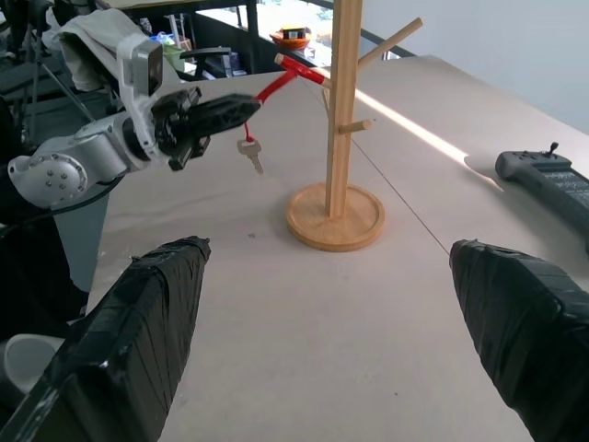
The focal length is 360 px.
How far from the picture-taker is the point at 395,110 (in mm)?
686

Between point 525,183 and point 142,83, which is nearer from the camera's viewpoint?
point 142,83

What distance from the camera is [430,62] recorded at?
88.5cm

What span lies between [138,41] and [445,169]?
1.400ft

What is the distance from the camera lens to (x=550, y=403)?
6.4 centimetres

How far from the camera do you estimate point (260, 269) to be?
39.5 centimetres

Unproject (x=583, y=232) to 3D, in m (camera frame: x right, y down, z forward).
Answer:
(0.332, 0.014, 0.402)

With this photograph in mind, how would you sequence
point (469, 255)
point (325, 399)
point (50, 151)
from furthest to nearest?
1. point (50, 151)
2. point (325, 399)
3. point (469, 255)

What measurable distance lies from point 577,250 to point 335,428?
13.26 inches

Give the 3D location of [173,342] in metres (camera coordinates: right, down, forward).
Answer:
(-0.025, 0.026, 0.078)

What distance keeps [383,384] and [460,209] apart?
0.27 m

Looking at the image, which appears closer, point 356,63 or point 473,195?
point 356,63

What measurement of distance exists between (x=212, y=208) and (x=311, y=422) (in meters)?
0.29

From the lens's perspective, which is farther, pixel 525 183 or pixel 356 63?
pixel 525 183

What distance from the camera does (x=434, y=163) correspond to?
0.54 m

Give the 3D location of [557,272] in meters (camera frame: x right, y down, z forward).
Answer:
(0.054, 0.010, 0.072)

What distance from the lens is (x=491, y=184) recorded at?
496 mm

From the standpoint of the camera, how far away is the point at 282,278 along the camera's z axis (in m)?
0.39

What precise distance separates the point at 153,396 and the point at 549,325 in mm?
72

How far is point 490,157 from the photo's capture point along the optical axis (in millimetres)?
549

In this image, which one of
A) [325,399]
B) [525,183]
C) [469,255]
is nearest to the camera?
[469,255]

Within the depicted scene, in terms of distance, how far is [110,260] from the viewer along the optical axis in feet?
1.33

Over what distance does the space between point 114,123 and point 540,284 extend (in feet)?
1.28
